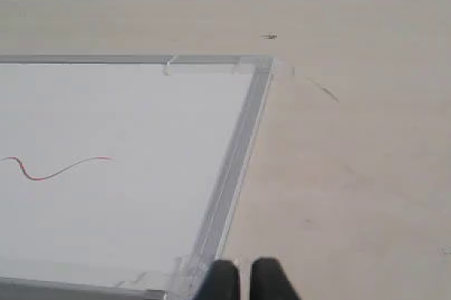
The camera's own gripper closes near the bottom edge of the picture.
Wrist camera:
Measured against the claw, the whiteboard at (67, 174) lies left.
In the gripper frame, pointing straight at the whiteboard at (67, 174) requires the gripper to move down.
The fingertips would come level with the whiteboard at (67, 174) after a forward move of 28.9 centimeters.
